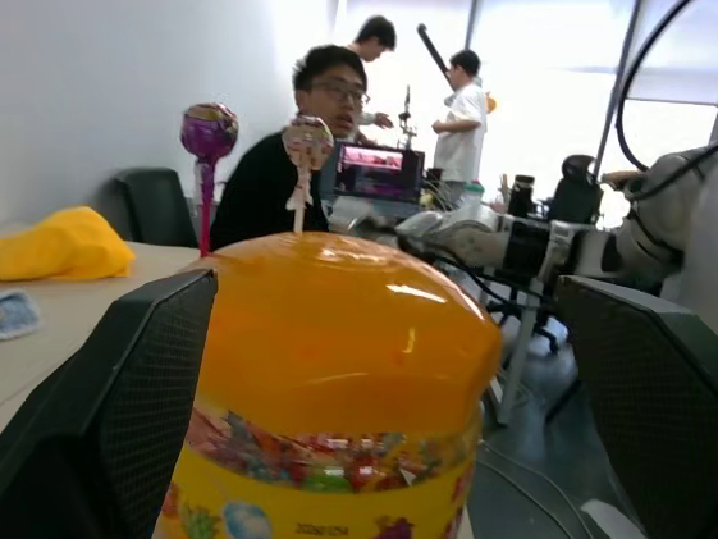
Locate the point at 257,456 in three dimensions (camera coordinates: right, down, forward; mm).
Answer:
(-29, 54, 146)

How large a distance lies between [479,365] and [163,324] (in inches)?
4.71

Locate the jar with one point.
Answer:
(342,400)

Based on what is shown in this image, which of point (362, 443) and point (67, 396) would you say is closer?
point (67, 396)

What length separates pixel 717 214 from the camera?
0.309m

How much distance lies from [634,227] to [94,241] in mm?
729

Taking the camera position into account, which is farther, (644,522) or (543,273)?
(543,273)

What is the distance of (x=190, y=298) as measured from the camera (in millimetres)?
88

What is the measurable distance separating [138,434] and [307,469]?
0.088m

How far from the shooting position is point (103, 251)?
76.7cm

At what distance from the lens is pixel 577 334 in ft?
0.323

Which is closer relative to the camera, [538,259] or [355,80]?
[538,259]

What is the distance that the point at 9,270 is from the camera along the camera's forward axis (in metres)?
0.700

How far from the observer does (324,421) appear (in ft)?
0.472

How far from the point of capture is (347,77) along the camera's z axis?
1.136 metres

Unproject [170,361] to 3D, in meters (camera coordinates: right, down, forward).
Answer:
(-0.029, 0.014, 0.077)

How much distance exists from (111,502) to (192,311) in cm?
3.5

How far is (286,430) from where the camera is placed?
144 mm
